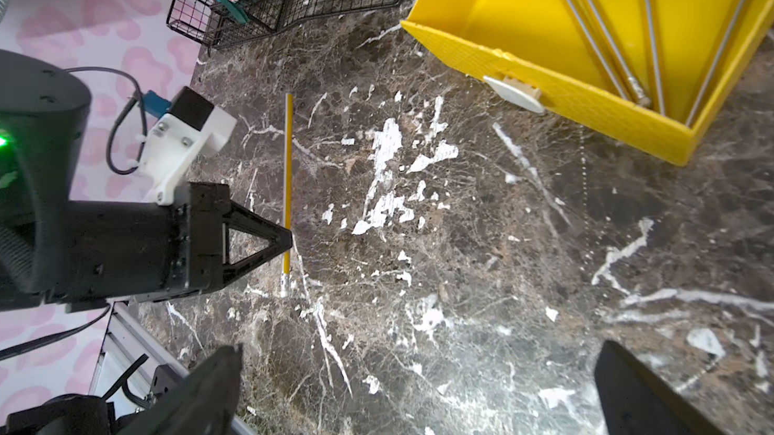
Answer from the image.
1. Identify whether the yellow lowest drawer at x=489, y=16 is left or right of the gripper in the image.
right
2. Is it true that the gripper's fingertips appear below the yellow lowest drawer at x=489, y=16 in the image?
yes
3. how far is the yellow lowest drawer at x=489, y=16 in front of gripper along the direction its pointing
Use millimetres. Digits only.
243
